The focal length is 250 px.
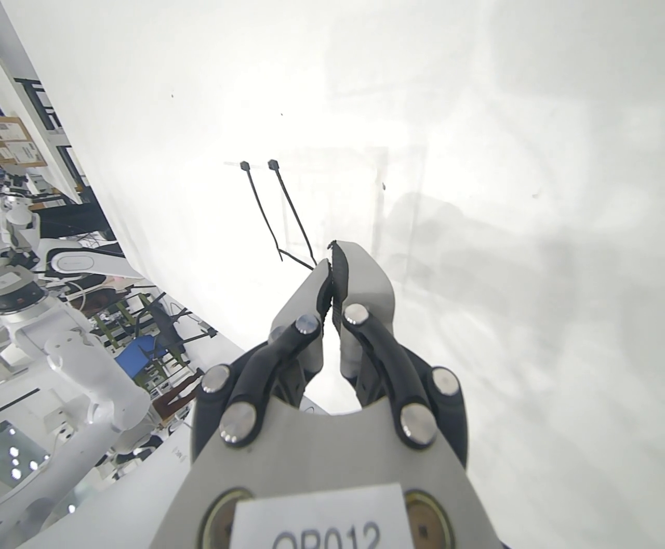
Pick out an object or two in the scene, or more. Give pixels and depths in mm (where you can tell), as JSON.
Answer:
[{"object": "table", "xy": [468, 103], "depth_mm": 99}, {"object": "bent zip tie", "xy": [262, 209]}, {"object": "straight zip tie", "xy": [292, 212]}, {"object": "clear flat tray", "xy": [353, 198]}]

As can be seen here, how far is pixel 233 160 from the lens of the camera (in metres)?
0.212

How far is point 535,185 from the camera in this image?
0.097m

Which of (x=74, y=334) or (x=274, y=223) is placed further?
(x=74, y=334)

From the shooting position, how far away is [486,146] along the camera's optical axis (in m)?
0.101

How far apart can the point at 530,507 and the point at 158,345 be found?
9.553 feet

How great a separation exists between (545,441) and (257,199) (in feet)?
0.859

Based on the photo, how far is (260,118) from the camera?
0.564 ft

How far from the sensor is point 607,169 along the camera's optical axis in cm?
8.3

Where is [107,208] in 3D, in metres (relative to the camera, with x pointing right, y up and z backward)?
(-0.567, 0.131, -0.559)

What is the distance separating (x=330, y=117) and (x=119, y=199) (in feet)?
1.831

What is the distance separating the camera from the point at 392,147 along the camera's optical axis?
0.125 m

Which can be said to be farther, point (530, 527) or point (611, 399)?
point (530, 527)

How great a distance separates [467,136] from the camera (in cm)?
10.4

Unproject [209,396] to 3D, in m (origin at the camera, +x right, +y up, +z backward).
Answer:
(-0.036, -0.038, -0.064)

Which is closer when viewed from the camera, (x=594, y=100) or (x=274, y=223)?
(x=594, y=100)

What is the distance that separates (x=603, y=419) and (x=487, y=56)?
0.176m

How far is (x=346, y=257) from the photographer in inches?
4.02
